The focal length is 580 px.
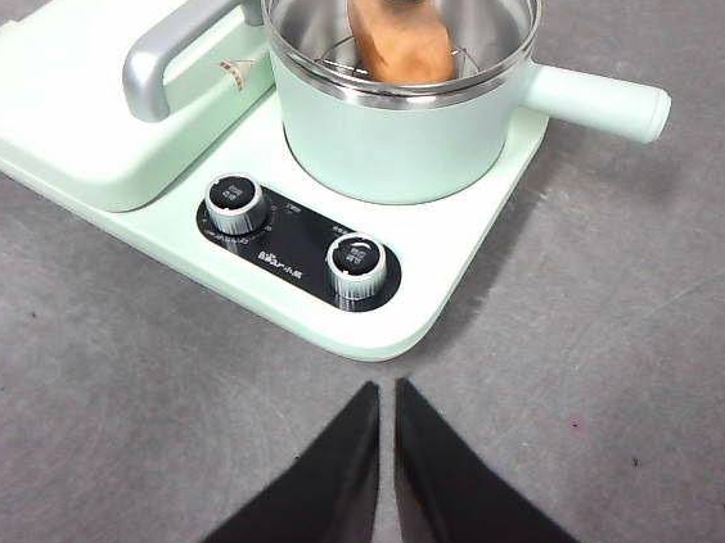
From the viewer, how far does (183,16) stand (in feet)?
1.134

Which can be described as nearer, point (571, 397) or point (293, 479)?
point (293, 479)

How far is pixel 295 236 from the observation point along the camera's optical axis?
34.6 cm

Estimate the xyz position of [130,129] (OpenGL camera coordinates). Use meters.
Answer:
(-0.138, 0.085, -0.350)

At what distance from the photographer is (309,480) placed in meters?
0.083

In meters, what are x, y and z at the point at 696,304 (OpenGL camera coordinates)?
(0.224, -0.022, -0.383)

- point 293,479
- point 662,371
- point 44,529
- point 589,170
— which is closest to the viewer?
point 293,479

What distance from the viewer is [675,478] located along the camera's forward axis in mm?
325

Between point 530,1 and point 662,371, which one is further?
point 662,371

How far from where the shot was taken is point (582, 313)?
381mm

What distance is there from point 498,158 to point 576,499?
213 mm

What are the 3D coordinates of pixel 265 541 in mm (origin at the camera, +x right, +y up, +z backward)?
(-11, -32, -70)

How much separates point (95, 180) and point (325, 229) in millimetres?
134

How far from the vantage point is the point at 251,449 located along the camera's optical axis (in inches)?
13.33

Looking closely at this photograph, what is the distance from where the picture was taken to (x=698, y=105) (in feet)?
1.589

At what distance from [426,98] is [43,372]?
0.282 meters

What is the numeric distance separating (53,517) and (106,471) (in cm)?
3.3

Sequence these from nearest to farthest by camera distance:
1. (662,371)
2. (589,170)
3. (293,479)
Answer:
(293,479) → (662,371) → (589,170)

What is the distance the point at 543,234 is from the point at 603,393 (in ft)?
0.398

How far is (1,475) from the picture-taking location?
0.333m

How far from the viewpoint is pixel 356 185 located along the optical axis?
35.3 cm

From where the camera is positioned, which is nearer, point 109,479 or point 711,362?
point 109,479

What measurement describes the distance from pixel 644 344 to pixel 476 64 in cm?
21.3
